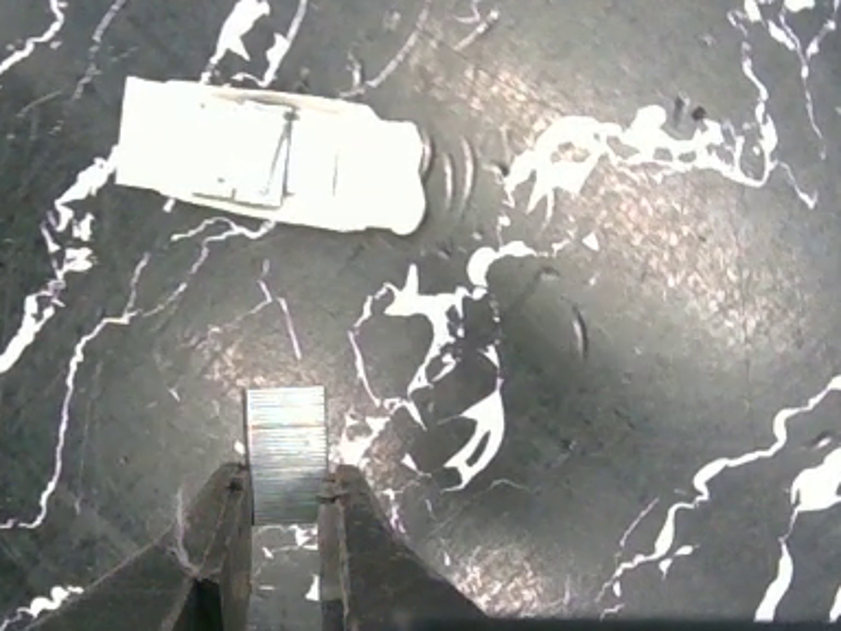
[request] What is the real-world size of the small white block at its longest? Answer in a sentence.
[reply] The actual length of the small white block is close to 8 centimeters.
[request] Farther one, the small white block or the staples? Answer in a sentence.
[reply] In this photo, of the small white block and the staples, the more distant one is the small white block.
[request] What's the span of the staples along its longest direction? Answer in a sentence.
[reply] Judging from the image, the staples is about 2 centimeters long.
